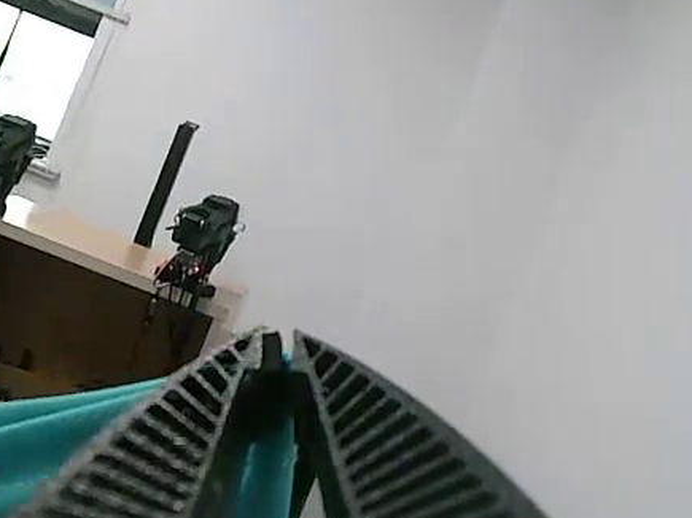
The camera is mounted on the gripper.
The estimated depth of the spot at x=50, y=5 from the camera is 198.9 cm.
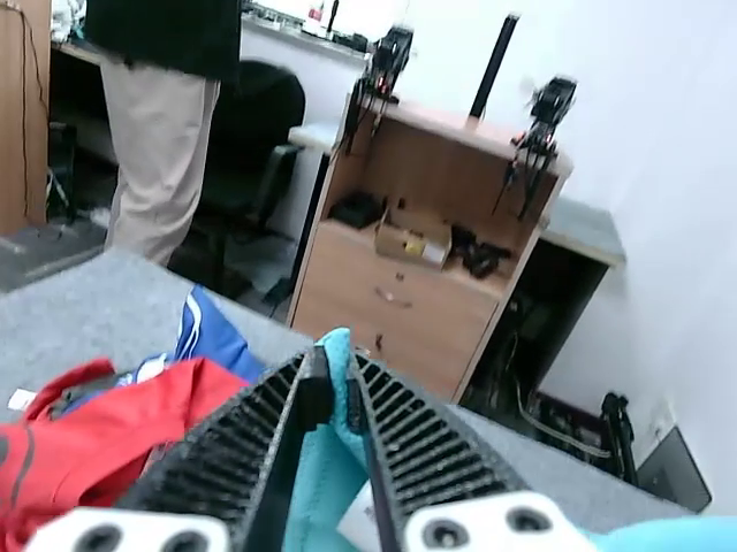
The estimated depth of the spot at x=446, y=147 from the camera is 128.8 cm.
